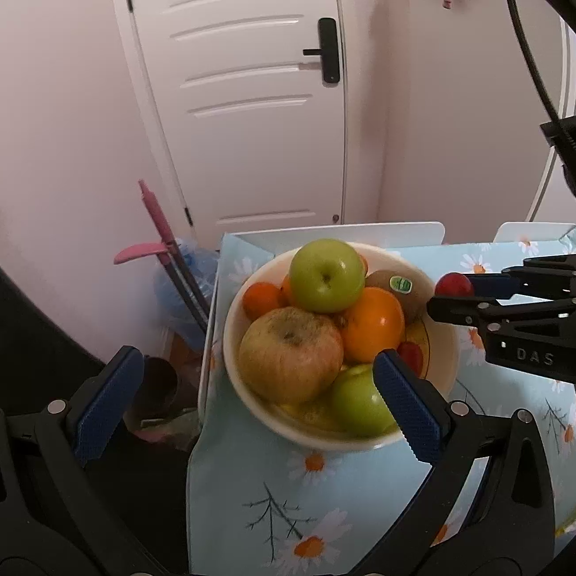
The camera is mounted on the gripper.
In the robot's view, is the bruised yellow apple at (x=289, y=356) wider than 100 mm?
No
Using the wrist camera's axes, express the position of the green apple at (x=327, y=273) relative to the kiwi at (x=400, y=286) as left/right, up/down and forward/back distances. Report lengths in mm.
Left: 78 mm, up: 12 mm, back: 42 mm
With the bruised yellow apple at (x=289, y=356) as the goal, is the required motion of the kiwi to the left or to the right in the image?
Left
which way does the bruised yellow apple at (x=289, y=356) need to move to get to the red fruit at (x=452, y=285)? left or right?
Right
